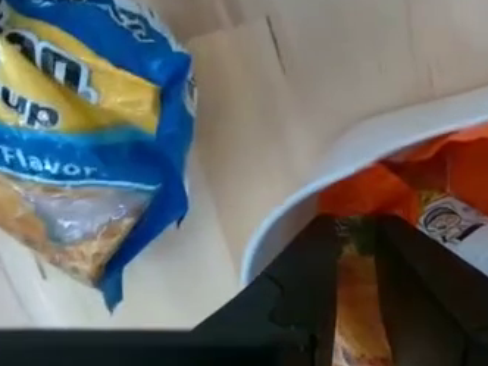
Can you tell me the distance from the gripper's fingers to the packet at (x=18, y=72) (centimetres)?
Answer: 8.9 centimetres.
